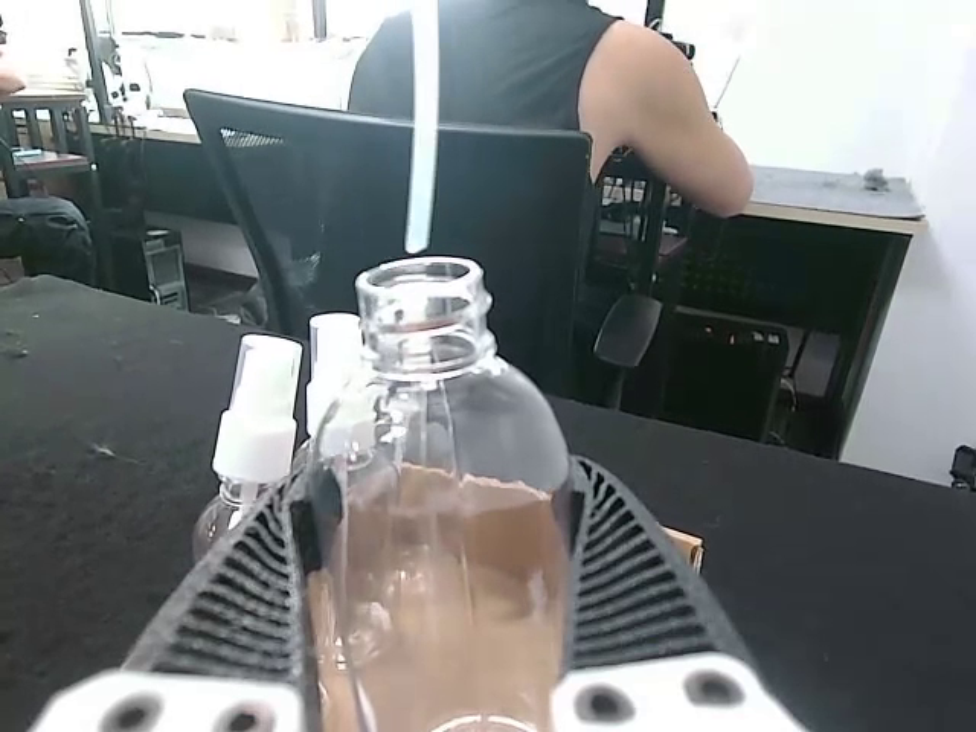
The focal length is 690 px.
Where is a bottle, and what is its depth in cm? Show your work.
Position in the image: (255, 435)
Opposite edges: (216, 444), (290, 461)
Span in pixels = sqrt((290 - 216)^2 + (461 - 444)^2) = 76 px
Real span: about 2.2 cm
Distance = focal length * real span / span in pixels = 690 * 2.2 / 76 = 20.0 cm
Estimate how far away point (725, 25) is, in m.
1.923
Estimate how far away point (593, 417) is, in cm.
48.2
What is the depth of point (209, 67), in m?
2.516
